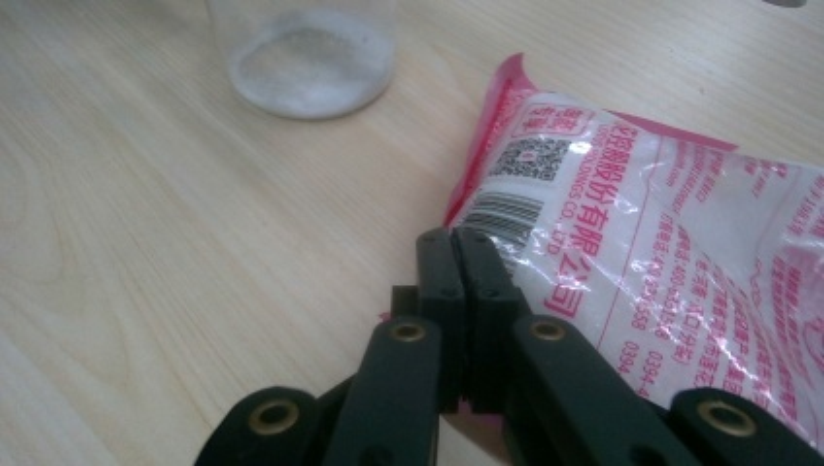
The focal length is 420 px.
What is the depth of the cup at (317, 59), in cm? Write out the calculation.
Physical size ≈ 7.5 cm
Opposite edges: (224, 59), (393, 59)
Size in the image = 393 − 224 = 169 px
Depth = focal length × physical size / size in the image = 420 × 7.5 / 169 = 18.6 cm
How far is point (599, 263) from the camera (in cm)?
11.7
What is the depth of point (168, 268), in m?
0.15
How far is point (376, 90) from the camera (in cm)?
20.0
